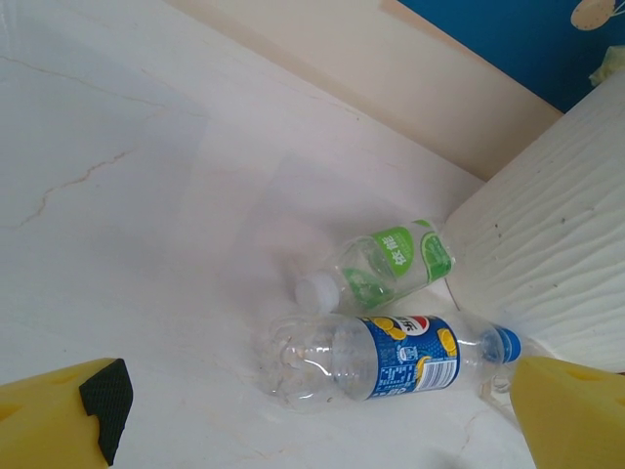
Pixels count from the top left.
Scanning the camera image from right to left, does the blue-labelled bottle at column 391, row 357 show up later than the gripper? no
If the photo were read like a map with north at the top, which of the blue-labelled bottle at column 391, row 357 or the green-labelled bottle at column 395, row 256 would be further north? the green-labelled bottle
